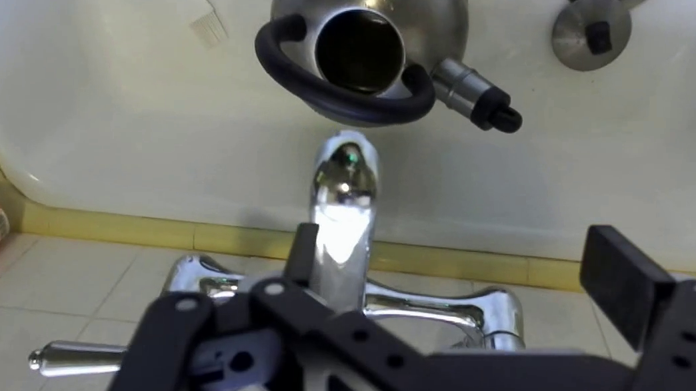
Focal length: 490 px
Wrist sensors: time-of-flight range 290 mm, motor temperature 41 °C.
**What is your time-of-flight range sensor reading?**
290 mm.

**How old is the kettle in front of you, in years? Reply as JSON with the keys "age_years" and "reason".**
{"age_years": null, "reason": "I can't tell the kettle's age from a photo."}

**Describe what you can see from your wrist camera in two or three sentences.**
I'm looking down into a white sink where a metal kettle with a black handle sits open, with a round metal lid off to its right. A shiny chrome faucet reaches over the sink from a tiled surface, with a yellowish strip along the sink's edge. Dark parts of my gripper show at the bottom of the view.

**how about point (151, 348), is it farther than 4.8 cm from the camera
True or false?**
True

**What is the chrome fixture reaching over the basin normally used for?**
Dispensing water into the sink.

